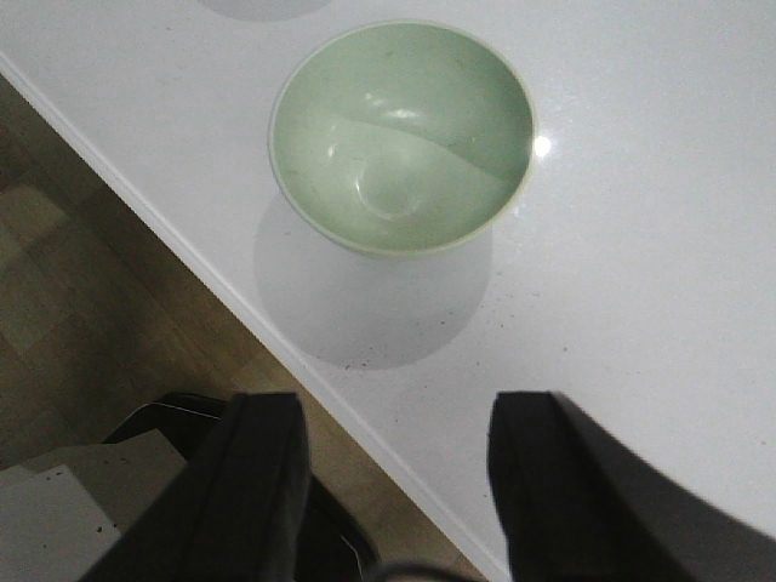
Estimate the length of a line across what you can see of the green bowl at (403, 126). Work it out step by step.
Physical size: about 12.8 cm
Edge pixels: (269, 138), (531, 138)
Size in pixels = 531 - 269 = 262 px
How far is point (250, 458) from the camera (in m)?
0.091
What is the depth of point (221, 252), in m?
0.347
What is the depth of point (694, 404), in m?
0.312
